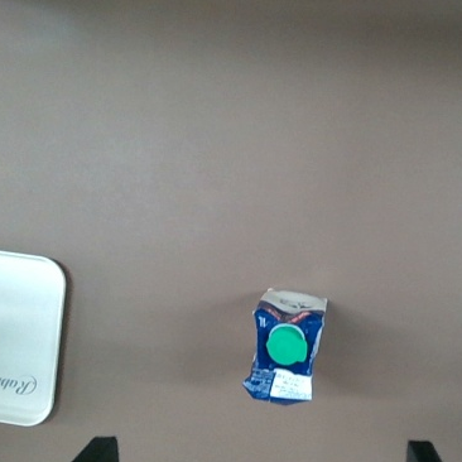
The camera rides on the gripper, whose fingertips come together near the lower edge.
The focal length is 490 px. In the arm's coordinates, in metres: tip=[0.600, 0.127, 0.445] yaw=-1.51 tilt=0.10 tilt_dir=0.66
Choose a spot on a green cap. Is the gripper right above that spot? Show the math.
Green cap: pixel (287, 345)
Going straight down, the gripper lands at: (302, 335)
Gap right in the picture ≈ -0.014 m
Gap up in the picture ≈ -0.008 m
Picture right, in the arm's axes = (cos(yaw), sin(yaw)) = (cos(-1.51), sin(-1.51)) = (0.061, -0.998)
Picture up, in the arm's axes = (-sin(yaw), cos(yaw)) = (0.998, 0.061)
Move = gap right * picture right + gap up * picture up = -0.014 * (0.061, -0.998) + (-0.008) * (0.998, 0.061) = (-0.009, 0.013) m
New position = tip + move = (0.600, 0.127) + (-0.009, 0.013) = (0.591, 0.140) m
Distance to move = sqrt((-0.009)^2 + 0.013^2) = 0.016 m
Lined up (within 0.02 m)? 0.016 < 0.02, so yes
